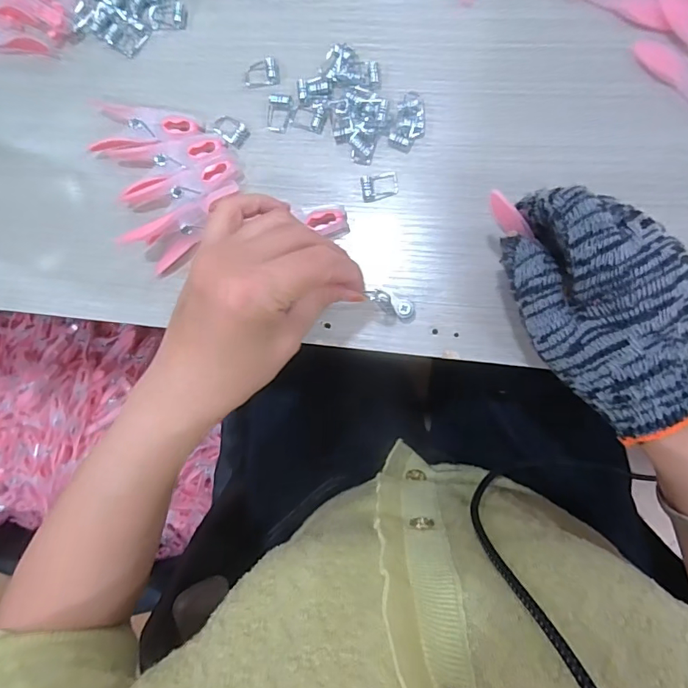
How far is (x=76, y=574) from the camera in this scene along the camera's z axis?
0.27m

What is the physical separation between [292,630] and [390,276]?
0.20 m

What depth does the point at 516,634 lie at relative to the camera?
19.4 cm

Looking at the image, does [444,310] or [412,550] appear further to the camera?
[444,310]

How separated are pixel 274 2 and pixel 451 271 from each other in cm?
21.8

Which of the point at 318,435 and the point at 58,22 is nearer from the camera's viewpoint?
the point at 58,22

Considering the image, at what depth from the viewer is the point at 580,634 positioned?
191mm

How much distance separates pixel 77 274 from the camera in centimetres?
34.1

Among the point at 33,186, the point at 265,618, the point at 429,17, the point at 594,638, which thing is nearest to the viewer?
the point at 594,638

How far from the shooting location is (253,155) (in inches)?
12.27

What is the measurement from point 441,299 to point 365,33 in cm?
18.1

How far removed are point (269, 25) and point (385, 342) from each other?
0.23m

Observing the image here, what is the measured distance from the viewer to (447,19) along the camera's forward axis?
11.63 inches

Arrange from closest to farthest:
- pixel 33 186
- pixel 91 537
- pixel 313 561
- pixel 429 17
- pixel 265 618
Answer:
pixel 265 618 → pixel 313 561 → pixel 91 537 → pixel 429 17 → pixel 33 186

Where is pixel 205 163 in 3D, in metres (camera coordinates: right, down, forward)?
(-0.093, -0.121, 0.309)

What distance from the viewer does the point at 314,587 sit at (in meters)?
0.23

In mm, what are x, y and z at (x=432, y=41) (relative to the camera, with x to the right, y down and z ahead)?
(57, -195, 298)

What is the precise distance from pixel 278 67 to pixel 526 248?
0.21m

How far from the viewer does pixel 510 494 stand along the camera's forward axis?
0.34 m

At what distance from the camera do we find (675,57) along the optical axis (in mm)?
271

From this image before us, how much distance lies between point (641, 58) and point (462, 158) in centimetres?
11.6

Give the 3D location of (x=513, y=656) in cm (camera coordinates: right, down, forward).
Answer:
(6.9, 12.7, 18.8)

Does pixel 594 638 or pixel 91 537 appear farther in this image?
pixel 91 537
